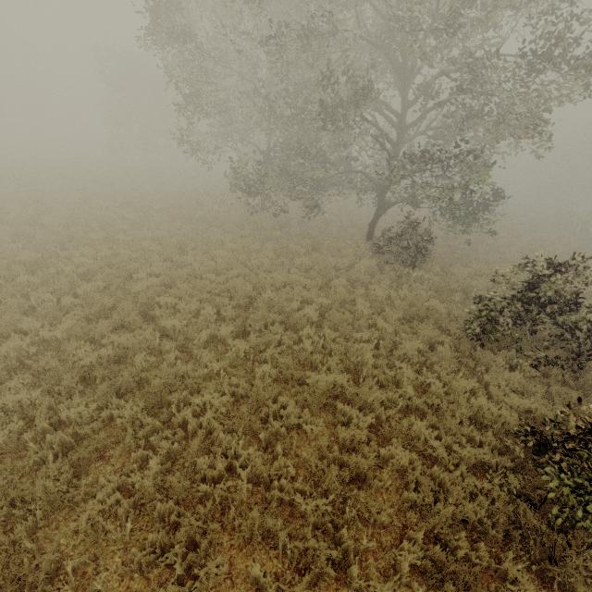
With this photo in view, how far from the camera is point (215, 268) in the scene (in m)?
11.8

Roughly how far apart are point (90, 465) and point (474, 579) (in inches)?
224

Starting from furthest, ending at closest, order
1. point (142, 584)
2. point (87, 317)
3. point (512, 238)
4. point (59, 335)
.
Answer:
point (512, 238) > point (87, 317) > point (59, 335) > point (142, 584)

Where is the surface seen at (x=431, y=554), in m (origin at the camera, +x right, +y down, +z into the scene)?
(1.85, 3.53, 4.05)

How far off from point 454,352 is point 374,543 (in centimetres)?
630

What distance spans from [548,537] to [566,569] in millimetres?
388

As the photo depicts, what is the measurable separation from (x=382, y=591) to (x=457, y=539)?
147cm

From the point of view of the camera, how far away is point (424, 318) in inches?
410

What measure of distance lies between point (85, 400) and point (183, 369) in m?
1.80

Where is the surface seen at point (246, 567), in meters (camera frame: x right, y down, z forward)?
(-0.65, 3.56, 3.88)

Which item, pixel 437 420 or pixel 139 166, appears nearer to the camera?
pixel 437 420

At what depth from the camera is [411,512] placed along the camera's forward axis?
15.0 feet

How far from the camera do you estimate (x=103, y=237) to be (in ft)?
42.4

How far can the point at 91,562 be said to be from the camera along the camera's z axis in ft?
12.0

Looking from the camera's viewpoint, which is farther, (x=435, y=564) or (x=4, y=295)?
(x=4, y=295)

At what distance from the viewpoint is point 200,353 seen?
716 centimetres

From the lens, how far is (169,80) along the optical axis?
14.8 meters

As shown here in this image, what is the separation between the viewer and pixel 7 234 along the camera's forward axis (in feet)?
40.6

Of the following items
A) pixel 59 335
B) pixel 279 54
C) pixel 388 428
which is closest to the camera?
pixel 388 428

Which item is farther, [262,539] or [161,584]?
[262,539]
